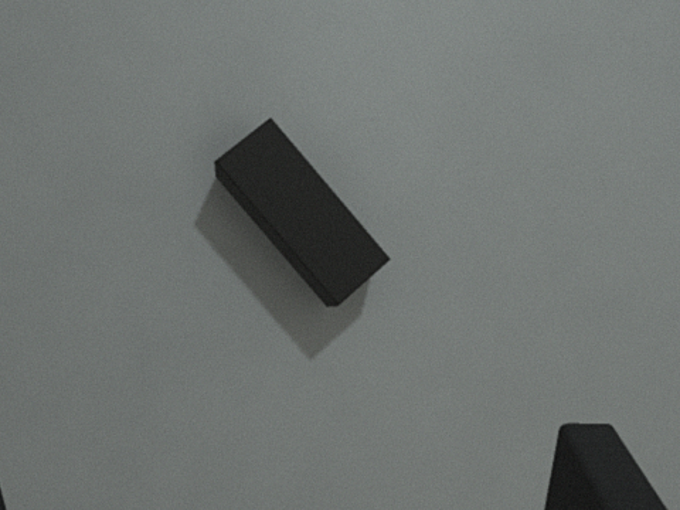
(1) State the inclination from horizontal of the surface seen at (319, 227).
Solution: Around 0°.
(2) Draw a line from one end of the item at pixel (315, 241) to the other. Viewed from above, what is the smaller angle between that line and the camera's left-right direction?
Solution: Around 49°.
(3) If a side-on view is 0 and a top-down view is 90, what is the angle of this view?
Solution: Around 78°.
